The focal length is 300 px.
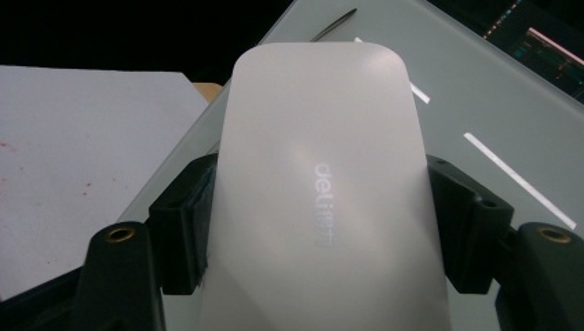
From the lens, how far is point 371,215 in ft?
0.27

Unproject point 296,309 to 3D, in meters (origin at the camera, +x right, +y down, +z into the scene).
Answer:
(0.001, 0.037, 0.076)

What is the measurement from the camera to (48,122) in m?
0.32

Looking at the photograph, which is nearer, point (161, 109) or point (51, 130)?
point (51, 130)

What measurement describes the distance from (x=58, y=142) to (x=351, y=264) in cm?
35.2

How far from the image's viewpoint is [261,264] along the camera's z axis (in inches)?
3.12

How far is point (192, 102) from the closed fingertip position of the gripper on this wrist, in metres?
0.43

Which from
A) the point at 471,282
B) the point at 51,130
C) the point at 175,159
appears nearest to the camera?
the point at 471,282

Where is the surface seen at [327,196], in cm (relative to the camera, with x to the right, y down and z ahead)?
(1.0, 0.9, 8.6)

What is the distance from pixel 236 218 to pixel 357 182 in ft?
0.12

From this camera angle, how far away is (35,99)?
0.33 m

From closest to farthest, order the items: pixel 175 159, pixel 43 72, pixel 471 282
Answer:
pixel 471 282, pixel 175 159, pixel 43 72

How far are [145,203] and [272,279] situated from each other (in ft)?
0.38

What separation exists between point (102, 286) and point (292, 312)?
0.146 ft

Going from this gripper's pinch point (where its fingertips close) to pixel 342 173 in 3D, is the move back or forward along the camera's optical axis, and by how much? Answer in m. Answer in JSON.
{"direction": "back", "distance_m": 0.024}

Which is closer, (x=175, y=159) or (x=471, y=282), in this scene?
(x=471, y=282)

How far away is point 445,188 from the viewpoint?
0.267 feet

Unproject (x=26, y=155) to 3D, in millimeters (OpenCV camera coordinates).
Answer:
(-253, -10, 284)

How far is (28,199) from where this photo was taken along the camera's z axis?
10.14 inches

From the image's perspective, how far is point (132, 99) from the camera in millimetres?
418

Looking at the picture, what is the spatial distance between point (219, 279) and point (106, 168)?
0.30 meters

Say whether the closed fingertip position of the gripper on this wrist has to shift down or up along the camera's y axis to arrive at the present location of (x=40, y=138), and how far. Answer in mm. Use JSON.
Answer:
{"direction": "up", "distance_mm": 34}

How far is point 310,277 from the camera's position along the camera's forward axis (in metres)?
0.08

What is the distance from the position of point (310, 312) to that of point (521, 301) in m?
0.05

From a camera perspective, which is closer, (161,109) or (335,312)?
(335,312)

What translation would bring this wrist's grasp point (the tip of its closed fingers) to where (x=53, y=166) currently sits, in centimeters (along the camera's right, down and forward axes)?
(-24.2, -0.6, 17.8)

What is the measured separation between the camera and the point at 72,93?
37.0cm
